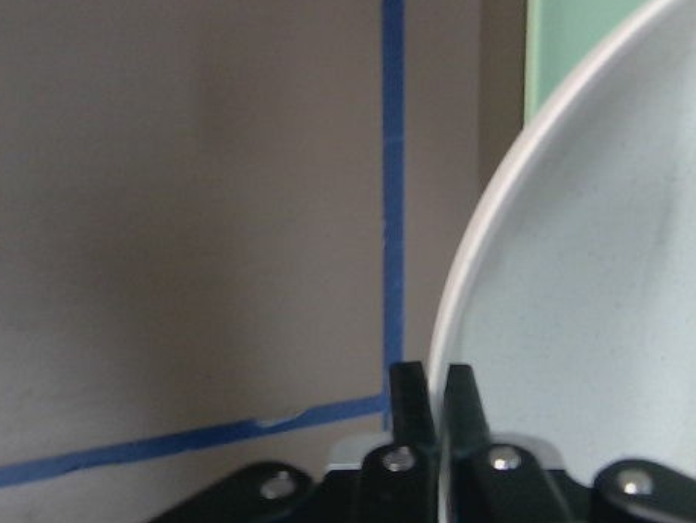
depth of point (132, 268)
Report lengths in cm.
~29.2 cm
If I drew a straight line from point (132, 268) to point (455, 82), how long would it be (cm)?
~15.6 cm
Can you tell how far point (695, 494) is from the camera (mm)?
~102 mm
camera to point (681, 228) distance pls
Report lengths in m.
~0.178 m
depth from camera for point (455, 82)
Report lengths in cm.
~30.4 cm
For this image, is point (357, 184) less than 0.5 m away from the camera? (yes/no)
yes
